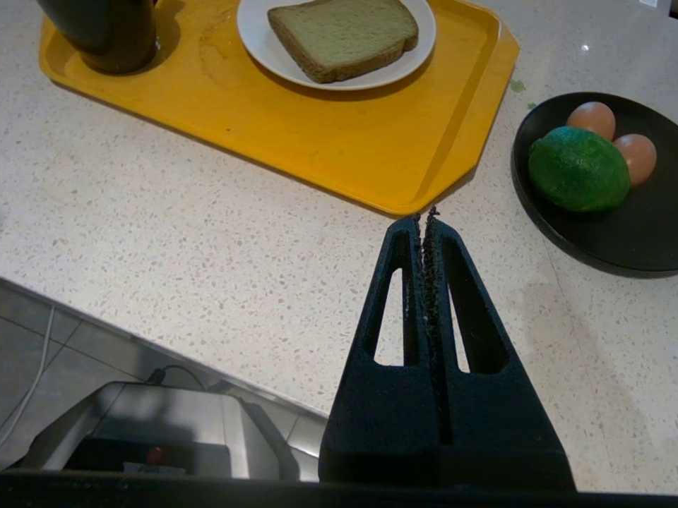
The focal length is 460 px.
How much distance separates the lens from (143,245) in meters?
0.36

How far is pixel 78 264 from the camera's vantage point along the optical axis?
1.170 ft

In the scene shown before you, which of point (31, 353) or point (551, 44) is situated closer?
point (551, 44)

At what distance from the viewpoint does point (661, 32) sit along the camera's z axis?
509 mm

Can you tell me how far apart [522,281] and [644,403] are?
4.93 inches

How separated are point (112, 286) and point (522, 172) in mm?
348

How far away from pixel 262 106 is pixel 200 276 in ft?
0.58

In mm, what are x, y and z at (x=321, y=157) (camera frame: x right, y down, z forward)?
(-15, -86, 406)

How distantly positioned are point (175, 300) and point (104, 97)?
0.21 metres

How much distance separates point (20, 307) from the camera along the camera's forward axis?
3.934ft

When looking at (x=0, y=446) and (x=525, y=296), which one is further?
(x=0, y=446)

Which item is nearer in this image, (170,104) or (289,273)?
(289,273)

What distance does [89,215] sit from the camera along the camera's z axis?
0.38 meters

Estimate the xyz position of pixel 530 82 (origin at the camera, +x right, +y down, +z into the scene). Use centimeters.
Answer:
(20.2, -18.1, 46.1)

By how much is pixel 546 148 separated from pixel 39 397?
122.4cm

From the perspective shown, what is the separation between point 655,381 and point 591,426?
6.8 cm

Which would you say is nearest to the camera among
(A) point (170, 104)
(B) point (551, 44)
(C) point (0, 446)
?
(A) point (170, 104)

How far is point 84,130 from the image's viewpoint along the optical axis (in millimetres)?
413

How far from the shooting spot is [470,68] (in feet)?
1.52

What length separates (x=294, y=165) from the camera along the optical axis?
38.9cm

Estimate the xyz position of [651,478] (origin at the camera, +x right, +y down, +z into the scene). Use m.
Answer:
(0.218, 0.157, 0.294)

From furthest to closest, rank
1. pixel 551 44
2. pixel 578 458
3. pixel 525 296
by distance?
pixel 551 44
pixel 525 296
pixel 578 458

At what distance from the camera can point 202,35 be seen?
18.52 inches
